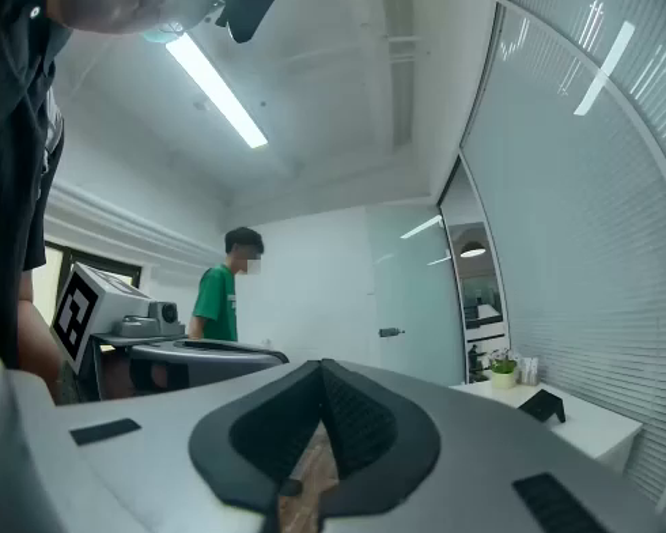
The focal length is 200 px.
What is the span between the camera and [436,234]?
227.0cm

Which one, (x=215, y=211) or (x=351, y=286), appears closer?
(x=351, y=286)

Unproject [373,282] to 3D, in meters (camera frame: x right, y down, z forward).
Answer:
(0.466, 0.183, 2.371)

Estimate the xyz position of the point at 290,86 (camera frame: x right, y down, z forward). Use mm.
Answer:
(-451, -2002, 1784)

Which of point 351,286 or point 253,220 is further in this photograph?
point 253,220

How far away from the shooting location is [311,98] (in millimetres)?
1981

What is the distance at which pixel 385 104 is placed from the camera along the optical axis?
6.480 ft

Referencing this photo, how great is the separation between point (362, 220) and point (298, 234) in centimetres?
88.0

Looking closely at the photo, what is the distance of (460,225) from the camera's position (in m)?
1.77

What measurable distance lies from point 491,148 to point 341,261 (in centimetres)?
188.0

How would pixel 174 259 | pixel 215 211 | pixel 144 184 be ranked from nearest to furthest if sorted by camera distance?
pixel 144 184, pixel 174 259, pixel 215 211

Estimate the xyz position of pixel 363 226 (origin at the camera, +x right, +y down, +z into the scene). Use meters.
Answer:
(0.388, -0.502, 2.541)

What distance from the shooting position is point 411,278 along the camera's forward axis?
2265 millimetres

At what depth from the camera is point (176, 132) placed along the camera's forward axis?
6.251 feet

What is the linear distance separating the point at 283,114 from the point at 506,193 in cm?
247.5

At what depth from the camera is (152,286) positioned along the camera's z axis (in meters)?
2.03

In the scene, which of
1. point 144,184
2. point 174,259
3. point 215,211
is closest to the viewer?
point 144,184

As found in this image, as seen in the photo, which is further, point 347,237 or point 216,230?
point 216,230

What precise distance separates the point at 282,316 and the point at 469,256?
218.8 cm

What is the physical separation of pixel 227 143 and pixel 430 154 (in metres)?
2.60

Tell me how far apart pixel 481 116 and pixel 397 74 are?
143.5cm

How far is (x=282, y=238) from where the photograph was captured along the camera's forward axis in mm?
2807

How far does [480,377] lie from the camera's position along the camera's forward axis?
150.5 cm
